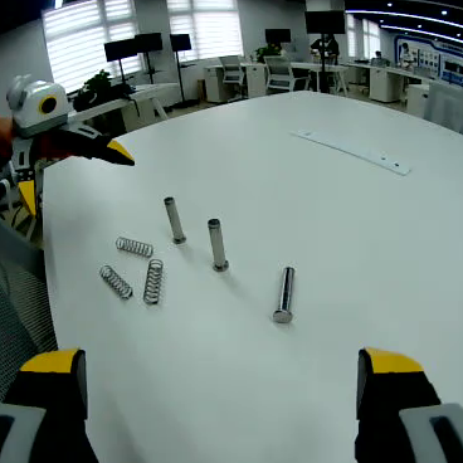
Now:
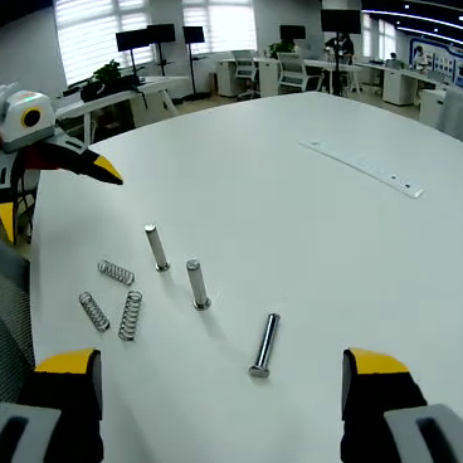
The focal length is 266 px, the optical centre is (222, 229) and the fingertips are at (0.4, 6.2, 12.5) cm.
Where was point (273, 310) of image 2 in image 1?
[288, 264]
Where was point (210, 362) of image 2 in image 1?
[235, 314]
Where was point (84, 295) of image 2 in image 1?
[105, 268]
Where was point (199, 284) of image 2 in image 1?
[219, 245]
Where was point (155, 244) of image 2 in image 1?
[172, 215]
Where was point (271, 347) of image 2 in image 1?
[290, 296]
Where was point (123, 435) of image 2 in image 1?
[145, 402]
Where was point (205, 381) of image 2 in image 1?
[232, 331]
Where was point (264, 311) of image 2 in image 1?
[280, 266]
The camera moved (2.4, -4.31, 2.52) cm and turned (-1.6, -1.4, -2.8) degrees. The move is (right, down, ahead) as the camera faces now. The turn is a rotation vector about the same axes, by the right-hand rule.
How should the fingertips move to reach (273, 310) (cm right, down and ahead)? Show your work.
In image 1: (288, 264)
Lens distortion: small
Without the rotation = (288, 264) rotated by (1.6, 1.4, 2.8) degrees = (293, 260)
Disparity in y = 260 − 310 = -50 px
Pixels from centre = 260 − 229 = 31 px
Depth = (focal length × move down − pixels from centre × move ahead) / disparity = (266 × (-4.31) − 31 × 2.52) / (-50) = (-1146.46 − 78.12) / (-50) = -1224.58 / (-50) = 24.5 cm
Right of the camera ≈ 5.0 cm
Down from the camera ≈ 7.8 cm
Offset = (right, down, depth) − fingertips = (5.0, 7.8, 24.5) − (0.4, 6.2, 12.5) = (4.6, 1.6, 12.0) cm
Is that point where the fingertips would close? no
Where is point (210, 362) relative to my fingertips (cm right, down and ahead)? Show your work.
In image 1: (235, 314)
Lens distortion: too large to triangulate
Estimated depth ≈ 20.9 cm
Right of the camera ≈ -1.0 cm
Down from the camera ≈ 11.5 cm
Offset = (right, down, depth) − fingertips = (-1.0, 11.5, 20.9) − (0.4, 6.2, 12.5) = (-1.4, 5.3, 8.4) cm
Is that point where the fingertips would close? no
